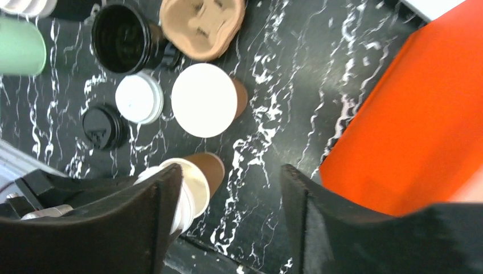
If someone said the black lid at (103, 122) is to the right of the orange block at (414, 107) in this photo, would they be right?
no
If the robot turned its wrist camera as little as possible so that the orange block at (414, 107) just slipped out of view, would it turn left or right?
left
Which side of the image centre is crowded by the cup at (130, 42), left or right?
left
If this photo were rotated a quarter turn anticlockwise, which part would the black lid at (103, 122) end up in, bottom or top?
bottom
A rangefinder aimed at the cup at (130, 42) accidentally measured the orange block at (414, 107) instead. Is the resulting reading for the cup at (130, 42) too low or too high?
too low
Flicking between left and right images of a stereo camera here, which would appear to jump less: the black lid at (103, 122) or the orange block at (414, 107)?
the black lid
